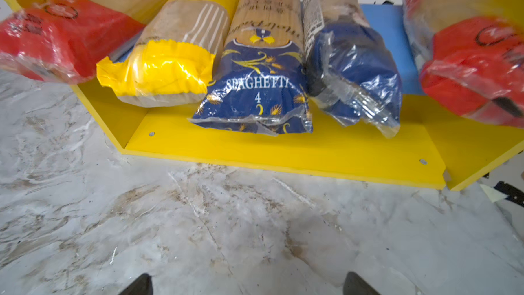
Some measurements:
The lateral correction needed for the dark-blue pack @ (354, 80) is to the right.
Measured along the approach axis, the fingertips are short of the red pack @ (51, 42) by 11 centimeters.
To center on the red pack @ (51, 42), the arm must translate left.
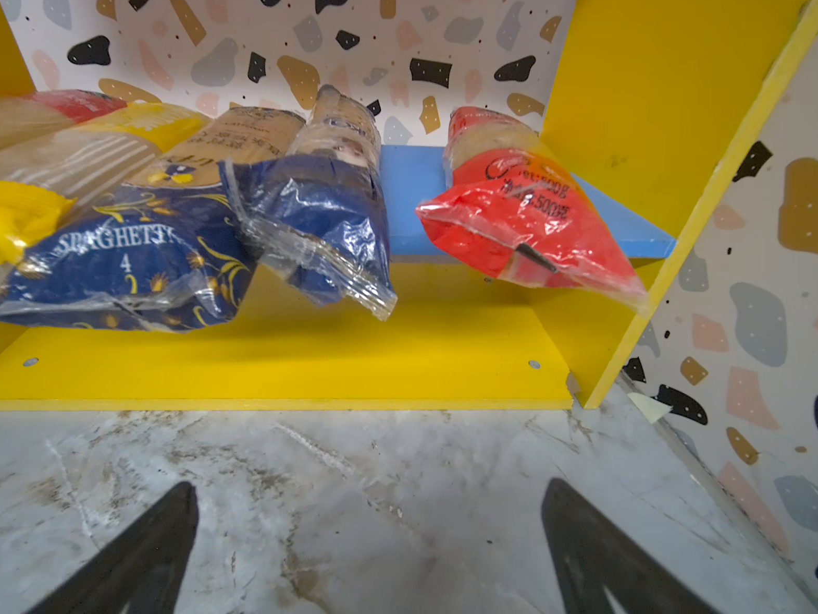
The lateral correction needed for the red bag @ (516, 219) is to the right.
Measured along the approach axis, the fingertips are short of the blue board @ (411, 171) by 24 centimeters.
To center on the blue board, the arm must translate right.
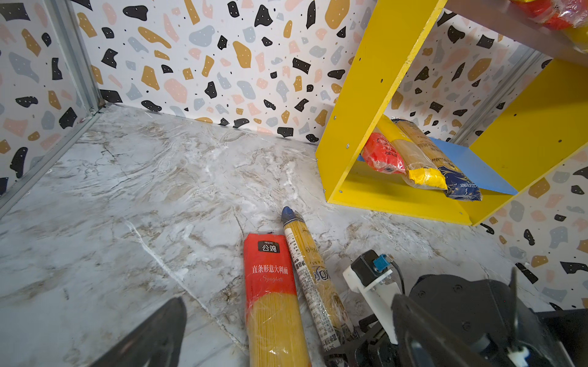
The lateral correction needed for the red pack @ (380, 156) is to the right.
Measured along the approach axis, the fingertips are short of the red pack @ (380, 156) by 31 centimeters.
